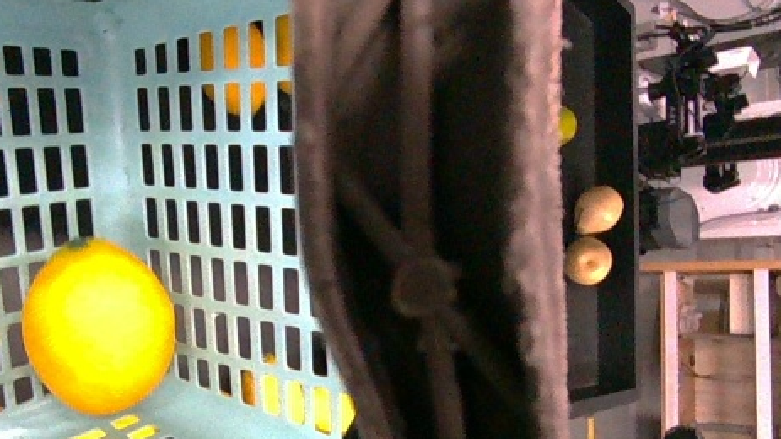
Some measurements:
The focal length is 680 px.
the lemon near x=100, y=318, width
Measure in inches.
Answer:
Just about 3.1 in.
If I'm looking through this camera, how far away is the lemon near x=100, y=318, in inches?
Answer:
That's 12.2 in.
